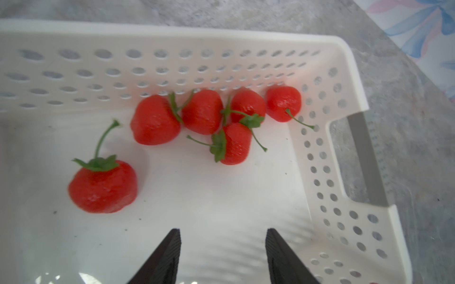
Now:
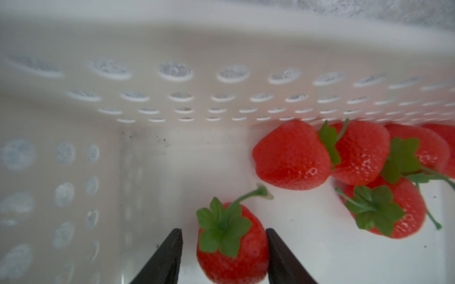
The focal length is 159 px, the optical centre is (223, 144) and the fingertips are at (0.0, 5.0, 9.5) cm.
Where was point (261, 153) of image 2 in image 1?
[134, 123]
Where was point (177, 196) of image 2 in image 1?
[67, 168]
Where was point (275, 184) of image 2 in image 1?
[146, 144]
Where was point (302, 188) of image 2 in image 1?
[163, 141]
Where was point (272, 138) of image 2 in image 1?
[137, 110]
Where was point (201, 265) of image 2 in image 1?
[71, 197]
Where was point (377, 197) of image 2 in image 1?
[217, 138]
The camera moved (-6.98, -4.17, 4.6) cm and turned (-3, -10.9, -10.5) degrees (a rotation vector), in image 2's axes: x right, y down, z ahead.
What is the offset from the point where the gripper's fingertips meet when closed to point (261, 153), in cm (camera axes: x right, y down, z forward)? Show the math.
Same point in image 1: (134, 123)
Lens distortion: small
With the camera's turn undone = (134, 123) rotated by (3, 10.9, 10.5) degrees = (175, 104)
Shift in x = 175 − 261 = -86 px
Pixels from centre = 175 − 223 = -48 px
Depth = (focal length × move right − pixels from centre × move ahead) / shift = (159 × (-6.98) − (-48) × 4.6) / (-86) = (-1109.82 − (-220.8)) / (-86) = -889.02 / (-86) = 10.3 cm
Right of the camera = (x − centre x) × depth / focal length = (261 − 223) × 10.3 / 159 = 2.5 cm
Down from the camera = (y − centre y) × depth / focal length = (153 − 144) × 10.3 / 159 = 0.6 cm
Offset = (right, down, depth) − fingertips = (2.5, 0.6, 10.3) − (0.0, 5.0, 9.5) = (2.5, -4.4, 0.8) cm
Between the fingers? no
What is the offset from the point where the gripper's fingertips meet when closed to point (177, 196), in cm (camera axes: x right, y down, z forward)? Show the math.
Same point in image 1: (67, 168)
Lens distortion: small
With the camera's turn undone = (67, 168) rotated by (3, 10.9, 10.5) degrees = (117, 135)
Shift in y = 135 − 196 = -61 px
Pixels from centre = 135 − 144 = -9 px
Depth = (focal length × move down − pixels from centre × move ahead) / shift = (159 × (-4.17) − (-9) × 4.6) / (-61) = (-663.03 − (-41.4)) / (-61) = -621.63 / (-61) = 10.2 cm
Right of the camera ≈ -3.0 cm
Down from the camera ≈ 3.1 cm
Offset = (right, down, depth) − fingertips = (-3.0, 3.1, 10.2) − (0.0, 5.0, 9.5) = (-3.0, -1.9, 0.7) cm
Between the fingers? maybe
